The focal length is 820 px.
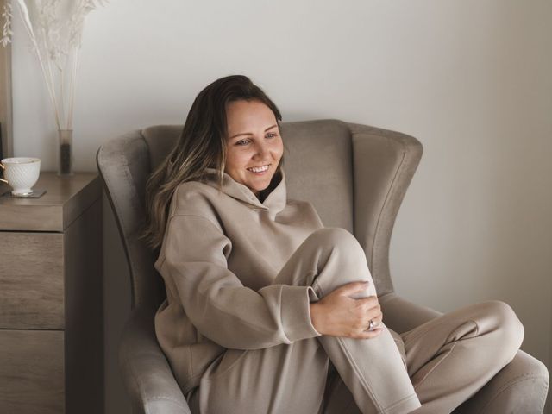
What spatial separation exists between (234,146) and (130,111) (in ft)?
1.89

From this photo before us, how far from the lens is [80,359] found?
206 centimetres

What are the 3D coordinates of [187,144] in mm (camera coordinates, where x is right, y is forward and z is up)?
(-201, 1861, 142)

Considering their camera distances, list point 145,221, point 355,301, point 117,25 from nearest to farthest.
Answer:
point 355,301 < point 145,221 < point 117,25

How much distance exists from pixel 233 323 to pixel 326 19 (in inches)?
41.9

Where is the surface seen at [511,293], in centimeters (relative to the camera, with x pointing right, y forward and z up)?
(71, 248, -26)

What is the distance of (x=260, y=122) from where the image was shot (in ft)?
6.05

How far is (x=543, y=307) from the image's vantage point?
249 centimetres

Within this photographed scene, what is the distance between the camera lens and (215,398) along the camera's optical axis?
1.57 m

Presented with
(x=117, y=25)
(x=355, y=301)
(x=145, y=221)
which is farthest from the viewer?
(x=117, y=25)

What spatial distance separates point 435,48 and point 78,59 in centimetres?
100

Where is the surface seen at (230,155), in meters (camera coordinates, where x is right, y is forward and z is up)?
(-0.10, 1.83, 0.11)

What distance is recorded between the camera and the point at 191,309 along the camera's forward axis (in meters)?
1.62

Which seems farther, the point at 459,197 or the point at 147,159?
the point at 459,197

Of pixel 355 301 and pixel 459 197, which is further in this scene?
pixel 459 197

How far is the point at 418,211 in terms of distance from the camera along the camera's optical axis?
7.92 feet

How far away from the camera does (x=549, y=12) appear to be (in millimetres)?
2311

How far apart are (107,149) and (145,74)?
1.60 feet

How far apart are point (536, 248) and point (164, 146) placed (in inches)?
46.0

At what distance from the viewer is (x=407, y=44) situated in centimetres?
230

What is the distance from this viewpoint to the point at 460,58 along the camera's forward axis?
232 cm

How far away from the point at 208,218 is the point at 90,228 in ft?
1.81
